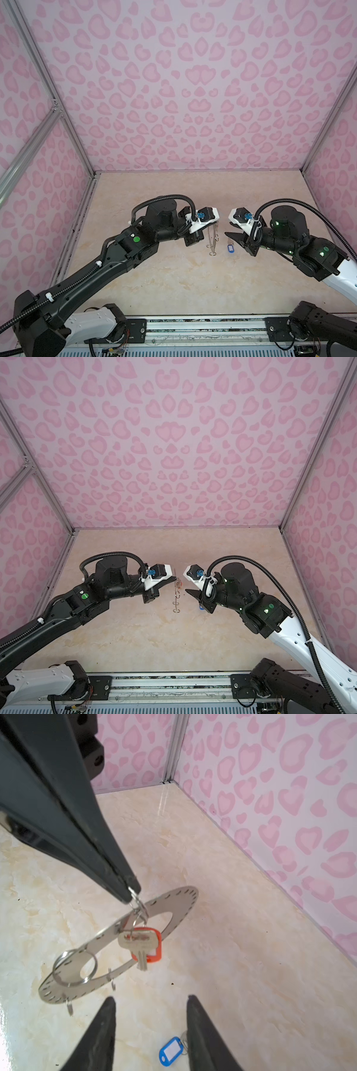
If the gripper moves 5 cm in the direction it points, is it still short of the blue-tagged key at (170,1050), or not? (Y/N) Y
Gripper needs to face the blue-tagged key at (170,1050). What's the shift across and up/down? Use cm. The sideways and vertical offset from the gripper's axis to the blue-tagged key at (170,1050) is 3.3 cm to the right and 25.4 cm down.
